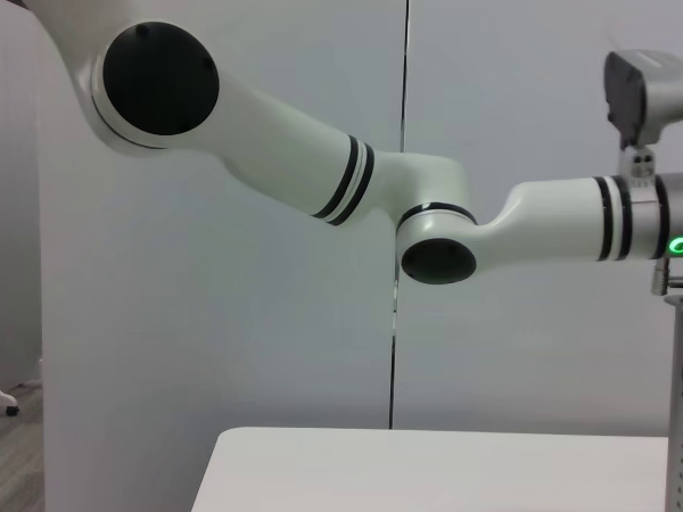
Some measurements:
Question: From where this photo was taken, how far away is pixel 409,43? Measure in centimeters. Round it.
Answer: About 75 cm.

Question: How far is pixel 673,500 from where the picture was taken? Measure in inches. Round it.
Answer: About 19 in.

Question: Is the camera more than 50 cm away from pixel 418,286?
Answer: Yep.

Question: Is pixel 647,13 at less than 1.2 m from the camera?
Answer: Yep.

